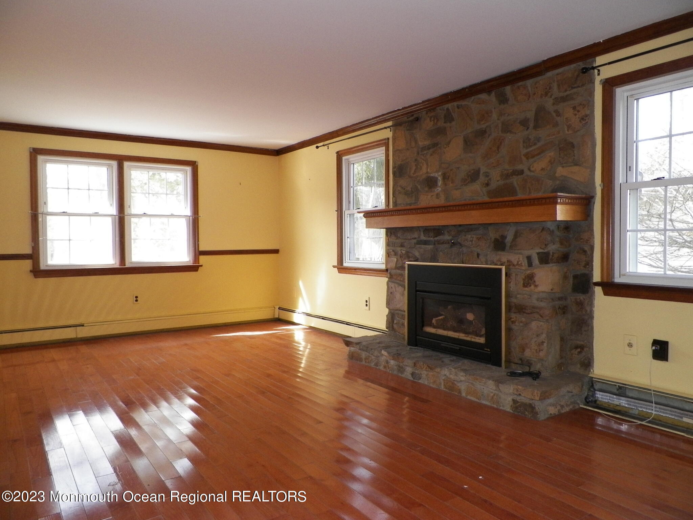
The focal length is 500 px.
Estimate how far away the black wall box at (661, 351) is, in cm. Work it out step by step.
Edge pixels: (660, 339), (660, 361)
Actual size ~ 12.8 cm
Size in the image = 361 - 339 = 22 px
Distance = focal length * actual size / size in the image = 500 * 12.8 / 22 = 290.9 cm
